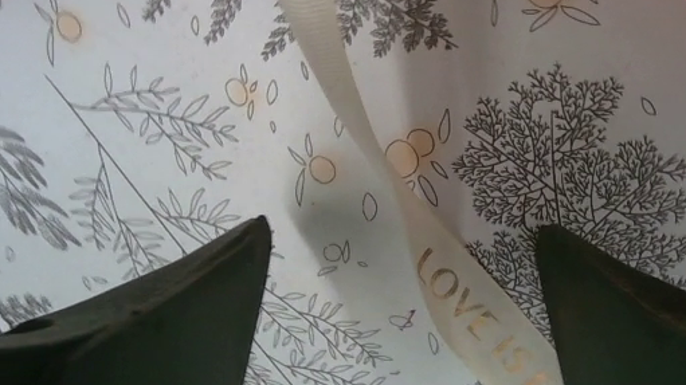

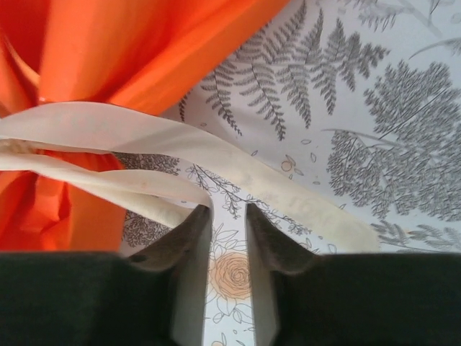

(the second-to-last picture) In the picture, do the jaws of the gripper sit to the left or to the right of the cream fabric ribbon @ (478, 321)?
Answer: left
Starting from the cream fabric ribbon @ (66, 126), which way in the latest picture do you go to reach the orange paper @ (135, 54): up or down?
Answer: up
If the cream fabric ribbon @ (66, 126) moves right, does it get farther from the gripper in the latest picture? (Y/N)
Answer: N.
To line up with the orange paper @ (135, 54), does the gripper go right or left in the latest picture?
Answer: left
